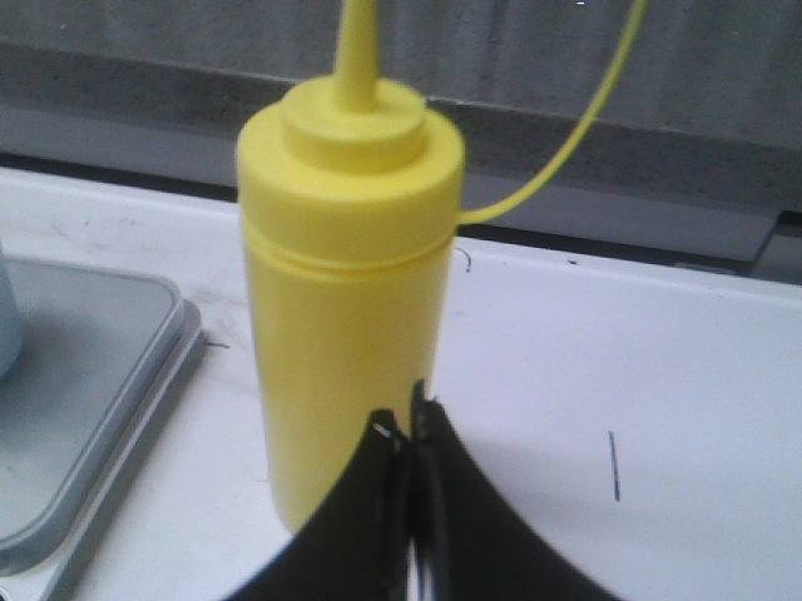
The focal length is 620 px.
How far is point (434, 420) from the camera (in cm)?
10.5
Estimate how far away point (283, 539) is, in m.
0.249
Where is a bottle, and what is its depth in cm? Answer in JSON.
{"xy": [352, 169], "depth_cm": 14.8}
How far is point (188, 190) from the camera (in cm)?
43.8
